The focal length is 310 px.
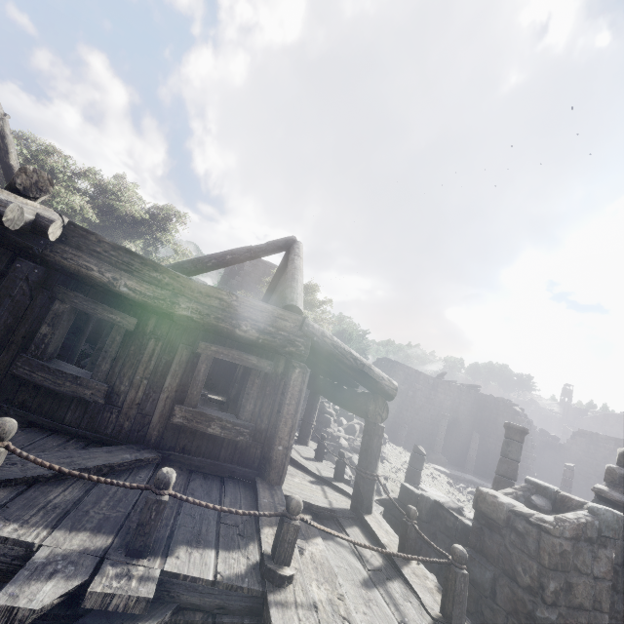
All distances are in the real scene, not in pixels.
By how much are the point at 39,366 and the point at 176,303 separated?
84.4 inches

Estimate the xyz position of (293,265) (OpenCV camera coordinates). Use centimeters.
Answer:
(-47, -121, 816)

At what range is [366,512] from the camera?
233 inches

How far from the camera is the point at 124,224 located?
63.3ft

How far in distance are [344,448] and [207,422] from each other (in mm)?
9242

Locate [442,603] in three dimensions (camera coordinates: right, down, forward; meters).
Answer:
(1.61, 3.60, 3.86)

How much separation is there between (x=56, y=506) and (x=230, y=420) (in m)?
2.49

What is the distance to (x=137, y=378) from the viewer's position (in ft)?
16.9

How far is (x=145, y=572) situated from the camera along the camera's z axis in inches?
111

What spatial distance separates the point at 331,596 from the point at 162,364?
4044mm

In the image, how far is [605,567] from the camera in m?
4.73

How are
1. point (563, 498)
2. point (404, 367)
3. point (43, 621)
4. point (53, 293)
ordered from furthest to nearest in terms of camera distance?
point (404, 367) > point (563, 498) > point (53, 293) > point (43, 621)

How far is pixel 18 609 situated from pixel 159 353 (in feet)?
11.4

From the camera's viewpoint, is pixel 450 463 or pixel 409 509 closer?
pixel 409 509

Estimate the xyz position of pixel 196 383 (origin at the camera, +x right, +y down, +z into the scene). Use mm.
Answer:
(-1972, 1223, 5324)

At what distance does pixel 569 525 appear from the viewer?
182 inches

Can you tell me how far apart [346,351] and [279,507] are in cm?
292

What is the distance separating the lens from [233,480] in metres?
5.27

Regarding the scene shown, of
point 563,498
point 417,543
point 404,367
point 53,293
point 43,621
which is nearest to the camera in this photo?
point 43,621

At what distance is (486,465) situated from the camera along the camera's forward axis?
87.9 ft

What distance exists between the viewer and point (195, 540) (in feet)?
11.4

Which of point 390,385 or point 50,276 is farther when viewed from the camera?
point 390,385

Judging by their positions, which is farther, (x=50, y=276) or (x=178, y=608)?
(x=50, y=276)
